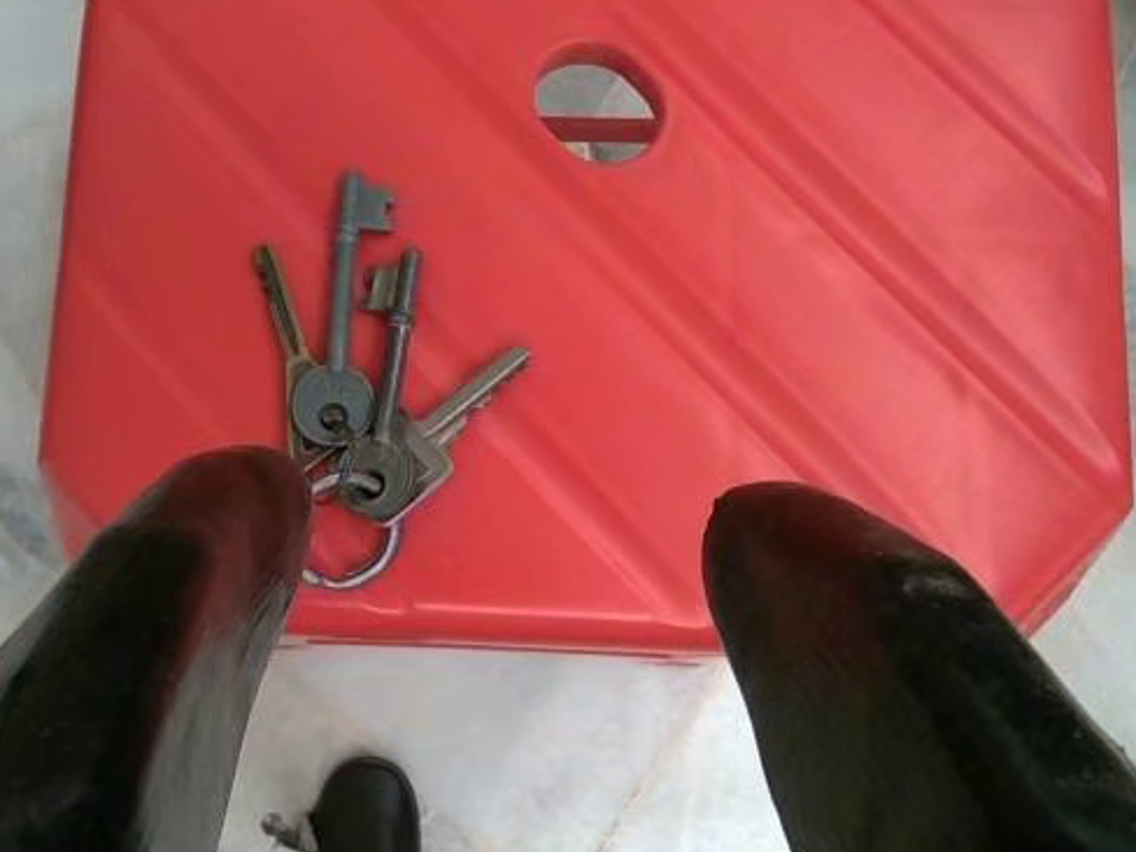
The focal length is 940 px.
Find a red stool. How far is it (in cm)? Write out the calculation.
Pixel: (808, 294)
Opposite edges: (59, 279), (1120, 279)
Size in pixels = 1120 − 59 = 1061 px
Actual size ≈ 25.6 cm
Distance from the camera = focal length × actual size ÷ size in pixels = 940 × 25.6 ÷ 1061 = 22.7 cm
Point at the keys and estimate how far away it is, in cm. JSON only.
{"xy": [359, 399], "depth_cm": 21.2}
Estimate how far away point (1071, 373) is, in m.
0.222
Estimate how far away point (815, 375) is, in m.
0.220
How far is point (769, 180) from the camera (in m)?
0.225
